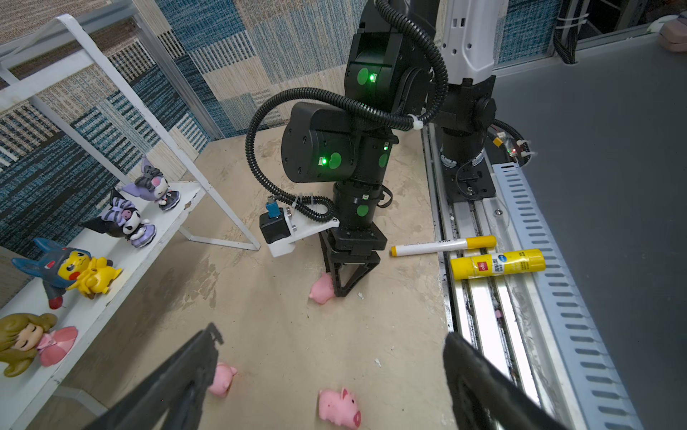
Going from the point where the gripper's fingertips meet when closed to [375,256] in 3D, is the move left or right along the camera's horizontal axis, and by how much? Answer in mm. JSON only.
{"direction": "right", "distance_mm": 58}

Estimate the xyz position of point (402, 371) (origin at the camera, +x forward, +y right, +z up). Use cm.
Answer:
(27.8, 8.3, -17.7)

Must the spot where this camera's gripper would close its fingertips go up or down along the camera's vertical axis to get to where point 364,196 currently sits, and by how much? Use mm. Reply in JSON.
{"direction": "up", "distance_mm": 63}

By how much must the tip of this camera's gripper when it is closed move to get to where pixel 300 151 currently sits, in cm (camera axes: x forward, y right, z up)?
(13.3, -2.7, 10.1)

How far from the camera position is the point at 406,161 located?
0.49 m

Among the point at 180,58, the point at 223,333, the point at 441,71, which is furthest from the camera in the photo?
the point at 180,58

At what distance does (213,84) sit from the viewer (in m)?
0.77

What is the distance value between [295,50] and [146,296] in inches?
25.64

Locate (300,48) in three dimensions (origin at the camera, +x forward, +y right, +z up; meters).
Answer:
(0.649, -0.079, 0.401)

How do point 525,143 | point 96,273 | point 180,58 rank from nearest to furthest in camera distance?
1. point 96,273
2. point 525,143
3. point 180,58

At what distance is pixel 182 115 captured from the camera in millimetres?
800

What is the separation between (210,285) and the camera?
1.468 ft

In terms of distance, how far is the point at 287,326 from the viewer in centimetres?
35.2

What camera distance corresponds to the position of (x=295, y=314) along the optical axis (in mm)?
361

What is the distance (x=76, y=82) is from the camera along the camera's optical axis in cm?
55.6

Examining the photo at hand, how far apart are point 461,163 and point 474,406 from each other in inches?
15.78

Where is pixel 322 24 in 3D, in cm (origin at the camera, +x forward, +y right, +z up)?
(60.1, -1.8, 42.6)

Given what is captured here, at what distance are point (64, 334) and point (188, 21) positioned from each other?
2.410 ft

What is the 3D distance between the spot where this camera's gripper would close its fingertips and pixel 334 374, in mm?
247

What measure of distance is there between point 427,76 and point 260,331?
375 millimetres

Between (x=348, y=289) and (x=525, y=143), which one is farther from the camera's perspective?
(x=525, y=143)

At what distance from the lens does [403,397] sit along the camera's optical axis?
26.3cm

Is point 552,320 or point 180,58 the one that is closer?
point 552,320

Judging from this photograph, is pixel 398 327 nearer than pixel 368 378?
No

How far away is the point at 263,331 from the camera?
0.36 metres

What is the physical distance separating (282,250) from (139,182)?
0.19 m

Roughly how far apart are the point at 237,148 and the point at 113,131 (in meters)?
0.30
